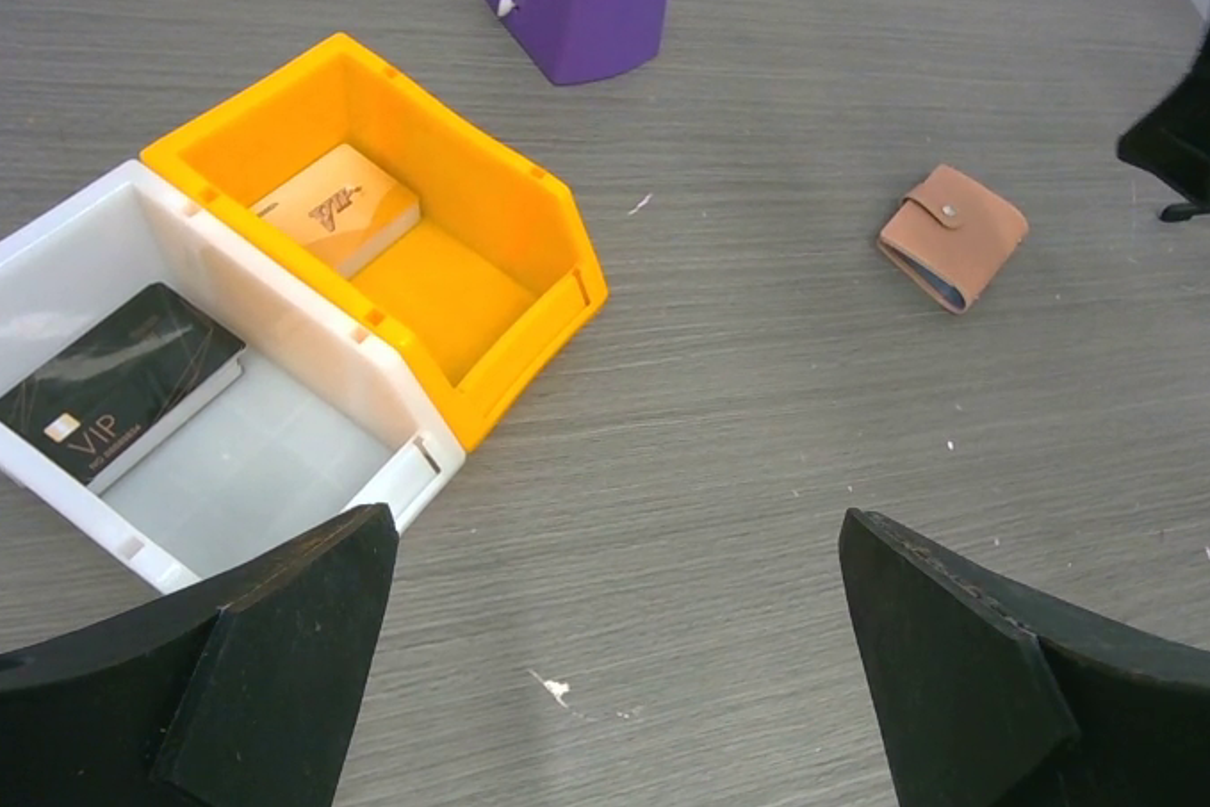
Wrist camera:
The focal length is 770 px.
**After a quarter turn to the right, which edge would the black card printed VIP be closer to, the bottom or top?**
top

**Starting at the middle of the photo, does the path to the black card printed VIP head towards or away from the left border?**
towards

